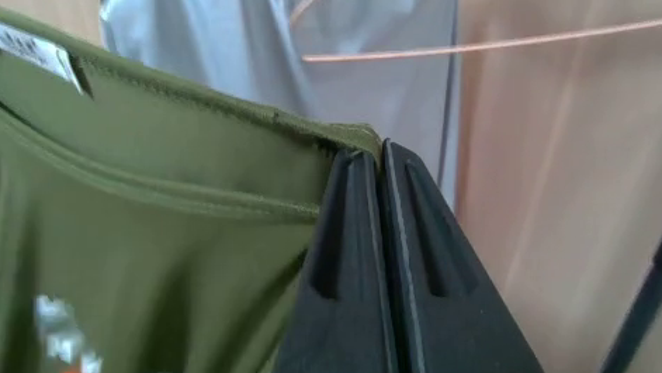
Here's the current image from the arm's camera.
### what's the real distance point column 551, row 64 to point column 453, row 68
roughly 19.6 centimeters

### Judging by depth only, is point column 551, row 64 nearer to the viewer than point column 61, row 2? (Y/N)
Y

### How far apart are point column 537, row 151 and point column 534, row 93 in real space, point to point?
roughly 9.0 centimeters

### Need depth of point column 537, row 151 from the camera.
roughly 66.8 centimeters

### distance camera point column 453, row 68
roughly 49.5 centimeters

